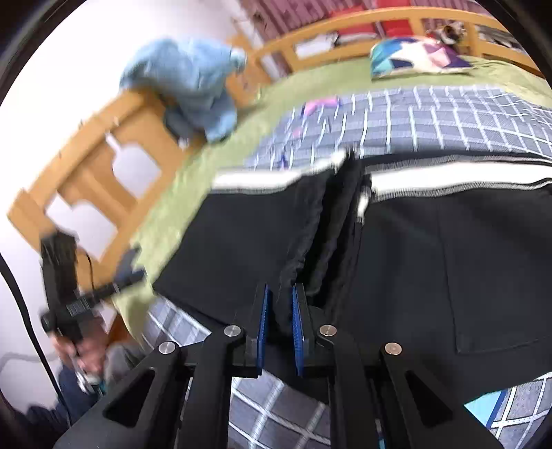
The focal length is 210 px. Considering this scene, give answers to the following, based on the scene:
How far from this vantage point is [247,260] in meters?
0.223

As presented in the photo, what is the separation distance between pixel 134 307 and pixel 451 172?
52.8 centimetres

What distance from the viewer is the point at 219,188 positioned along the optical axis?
353 millimetres

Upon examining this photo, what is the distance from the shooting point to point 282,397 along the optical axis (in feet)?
0.464

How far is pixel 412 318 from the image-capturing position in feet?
0.435

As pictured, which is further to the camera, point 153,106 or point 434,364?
point 153,106

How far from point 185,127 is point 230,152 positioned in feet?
1.072

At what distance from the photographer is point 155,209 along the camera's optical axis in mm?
564

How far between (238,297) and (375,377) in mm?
161

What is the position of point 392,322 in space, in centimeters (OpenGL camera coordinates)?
(8.8, -6.7, -14.0)

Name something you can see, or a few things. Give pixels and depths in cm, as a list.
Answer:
- pants [431, 259]: 15.0 cm

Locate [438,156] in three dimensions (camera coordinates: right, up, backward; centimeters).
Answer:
(18.6, 9.3, -18.6)

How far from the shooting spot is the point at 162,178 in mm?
628

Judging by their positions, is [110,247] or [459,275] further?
[110,247]

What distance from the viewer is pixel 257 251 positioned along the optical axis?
222 millimetres

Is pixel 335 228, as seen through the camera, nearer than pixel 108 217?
Yes

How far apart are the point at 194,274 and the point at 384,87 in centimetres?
62.2

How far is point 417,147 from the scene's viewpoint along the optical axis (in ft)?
0.763
